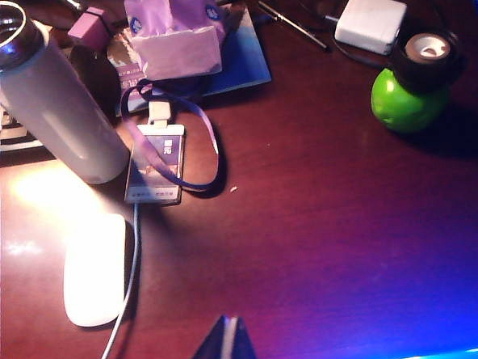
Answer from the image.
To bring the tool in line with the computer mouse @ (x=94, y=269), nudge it left.
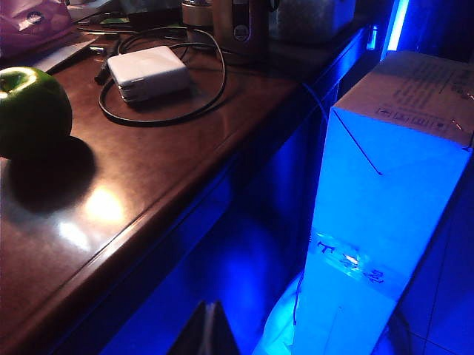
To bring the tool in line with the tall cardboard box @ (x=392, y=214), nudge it right.
